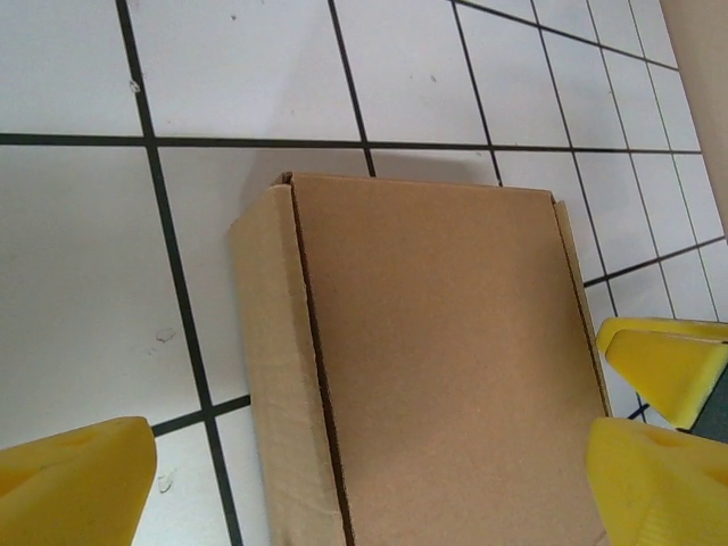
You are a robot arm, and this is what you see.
range delta the surface at (x=176, y=97) minus the surface at (x=708, y=511)	4.3 inches.
est. distance the paper box at (x=444, y=377) to the surface at (x=449, y=89)	7.3 inches.
closer one (the surface at (x=449, y=89), the surface at (x=543, y=465))	The surface at (x=543, y=465).
the paper box at (x=444, y=377) camera range	6.2 inches.
